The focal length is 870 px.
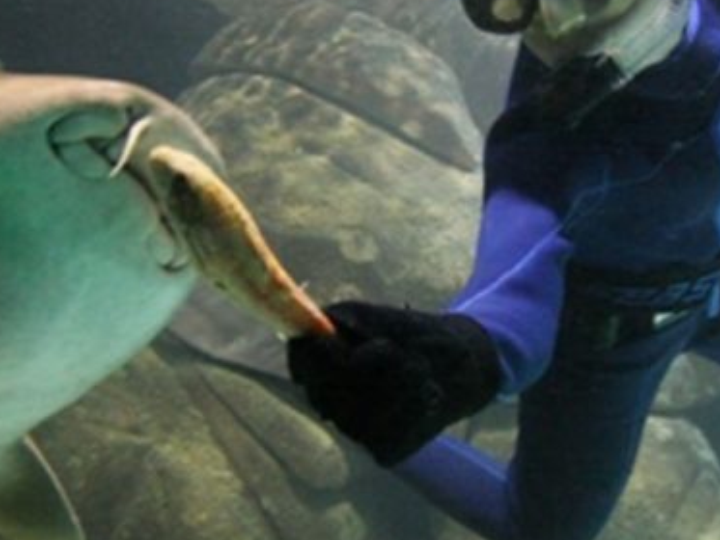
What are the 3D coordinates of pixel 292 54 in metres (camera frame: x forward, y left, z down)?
(9.88, 0.80, -2.51)

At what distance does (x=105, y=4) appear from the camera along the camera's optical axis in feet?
44.3

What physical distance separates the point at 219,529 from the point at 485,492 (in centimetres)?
281

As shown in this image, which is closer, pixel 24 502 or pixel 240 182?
pixel 24 502

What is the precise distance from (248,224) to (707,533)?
23.0 feet

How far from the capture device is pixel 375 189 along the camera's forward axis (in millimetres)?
8212

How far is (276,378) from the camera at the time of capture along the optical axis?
10.5 ft

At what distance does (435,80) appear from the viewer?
33.5ft

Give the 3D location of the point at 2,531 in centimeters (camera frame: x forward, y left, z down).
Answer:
(349, 145, 105)

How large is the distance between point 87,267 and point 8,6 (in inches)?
513

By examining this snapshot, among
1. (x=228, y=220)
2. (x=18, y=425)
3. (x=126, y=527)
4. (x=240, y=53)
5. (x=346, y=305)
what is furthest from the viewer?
(x=240, y=53)

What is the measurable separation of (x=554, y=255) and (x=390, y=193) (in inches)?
224

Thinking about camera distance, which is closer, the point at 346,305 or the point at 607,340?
the point at 346,305

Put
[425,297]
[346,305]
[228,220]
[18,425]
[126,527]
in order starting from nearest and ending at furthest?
[228,220]
[346,305]
[18,425]
[126,527]
[425,297]

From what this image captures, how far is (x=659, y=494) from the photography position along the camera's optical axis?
7.33 metres

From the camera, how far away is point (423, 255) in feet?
25.7

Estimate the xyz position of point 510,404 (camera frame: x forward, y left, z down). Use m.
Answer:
(7.78, -1.29, 1.15)

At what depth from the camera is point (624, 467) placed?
4.19 meters

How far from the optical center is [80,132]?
151cm

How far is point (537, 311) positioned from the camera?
2.35 metres

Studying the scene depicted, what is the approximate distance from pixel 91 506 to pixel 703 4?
5098 mm

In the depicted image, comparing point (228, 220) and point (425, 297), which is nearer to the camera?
point (228, 220)

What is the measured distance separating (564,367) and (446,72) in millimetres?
7302
